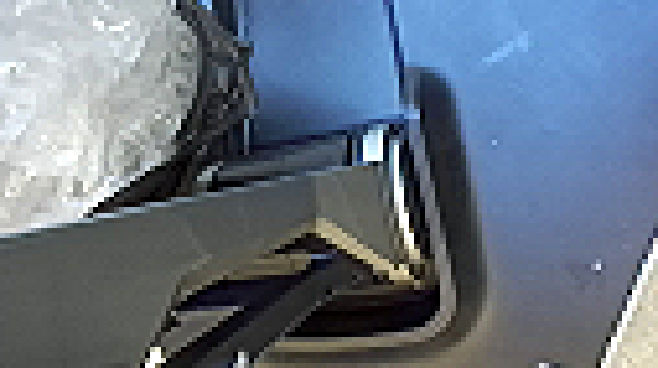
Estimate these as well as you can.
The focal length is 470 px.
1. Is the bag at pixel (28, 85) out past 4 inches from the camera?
yes
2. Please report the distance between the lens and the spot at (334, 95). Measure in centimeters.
Looks like 43.6 centimeters.
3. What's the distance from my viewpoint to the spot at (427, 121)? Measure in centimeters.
The camera is 38.9 centimeters from the spot at (427, 121).
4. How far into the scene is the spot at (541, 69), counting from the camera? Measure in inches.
Somewhere near 14.4 inches.
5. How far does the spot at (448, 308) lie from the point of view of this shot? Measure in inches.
Close to 14.0 inches.
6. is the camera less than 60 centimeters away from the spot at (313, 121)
yes
